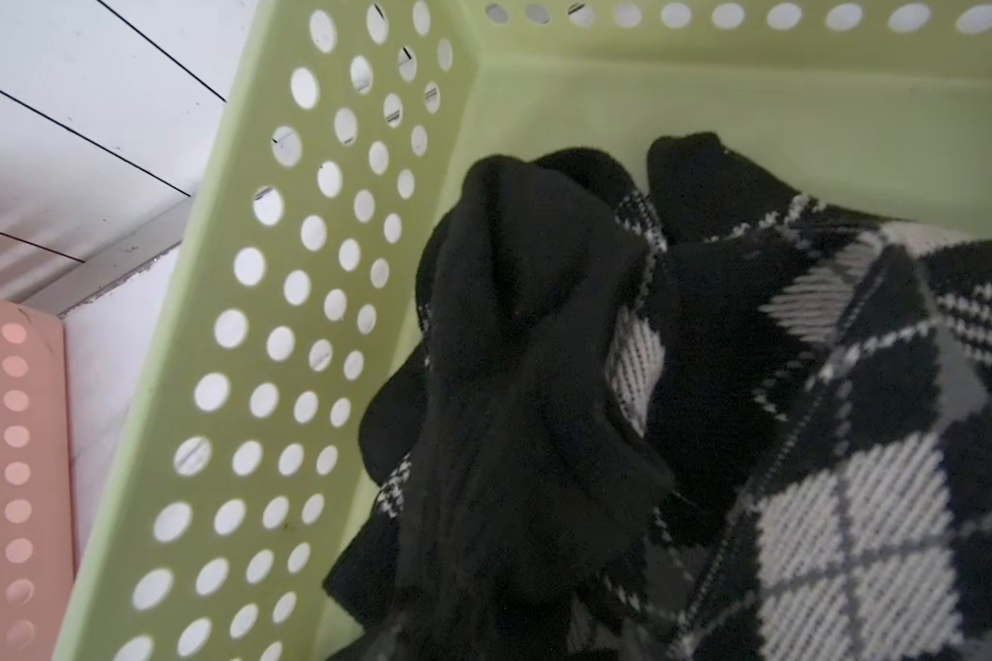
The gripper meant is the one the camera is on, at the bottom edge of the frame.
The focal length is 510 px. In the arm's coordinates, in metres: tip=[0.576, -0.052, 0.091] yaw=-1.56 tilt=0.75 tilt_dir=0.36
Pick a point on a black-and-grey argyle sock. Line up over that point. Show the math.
Black-and-grey argyle sock: at (873, 501)
Spot straight below the gripper: (530, 645)
Gap right in the image ≈ 0.061 m
Gap up in the image ≈ 0.026 m
Image right, in the arm's axes = (cos(yaw), sin(yaw)) = (cos(-1.56), sin(-1.56)) = (0.011, -1.000)
Image up, in the arm's axes = (-sin(yaw), cos(yaw)) = (1.000, 0.011)
Move = gap right · image right + gap up · image up = 0.061 · (0.011, -1.000) + 0.026 · (1.000, 0.011) = (0.027, -0.061) m
Goal = tip + move = (0.576, -0.052) + (0.027, -0.061) = (0.603, -0.113) m
Length of the move = √(0.027² + (-0.061)²) = 0.067 m
Already lined up (within 0.02 m)? 0.067 ≥ 0.02, so no
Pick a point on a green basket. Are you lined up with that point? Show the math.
Green basket: at (278, 305)
Spot straight below the gripper: (530, 645)
Gap right in the image ≈ -0.067 m
Gap up in the image ≈ 0.072 m
Image right, in the arm's axes = (cos(yaw), sin(yaw)) = (cos(-1.56), sin(-1.56)) = (0.011, -1.000)
Image up, in the arm's axes = (-sin(yaw), cos(yaw)) = (1.000, 0.011)
Move = gap right · image right + gap up · image up = -0.067 · (0.011, -1.000) + 0.072 · (1.000, 0.011) = (0.071, 0.068) m
Goal = tip + move = (0.576, -0.052) + (0.071, 0.068) = (0.647, 0.016) m
Length of the move = √(0.071² + 0.068²) = 0.098 m
Lined up (within 0.02 m)? 0.098 ≥ 0.02, so no
